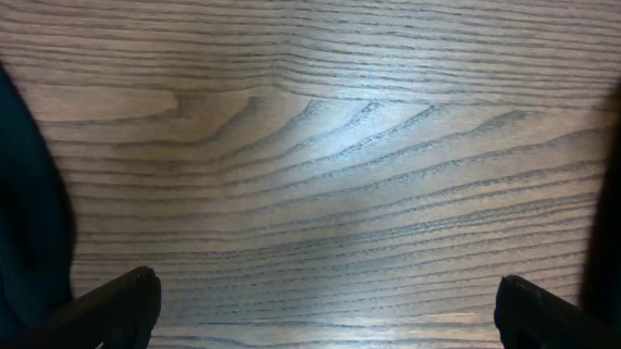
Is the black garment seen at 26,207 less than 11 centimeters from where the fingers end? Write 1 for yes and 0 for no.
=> 0
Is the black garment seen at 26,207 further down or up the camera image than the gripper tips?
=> up
